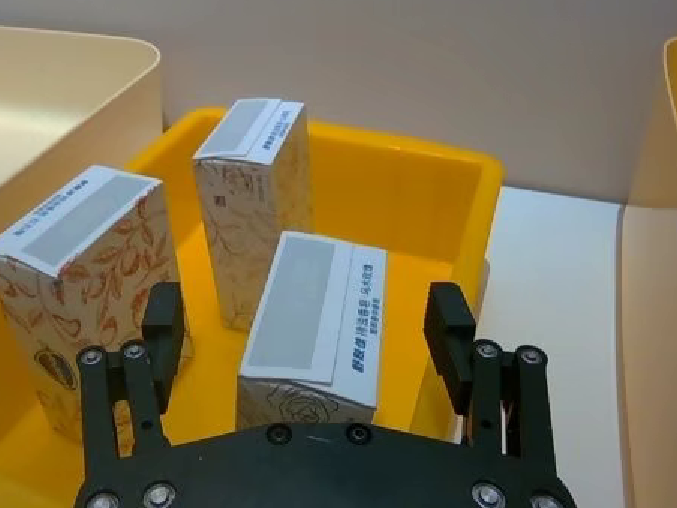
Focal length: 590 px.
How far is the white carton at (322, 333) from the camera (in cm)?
16.1
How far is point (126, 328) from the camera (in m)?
0.223
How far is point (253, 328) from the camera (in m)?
0.159
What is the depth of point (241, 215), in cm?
25.1
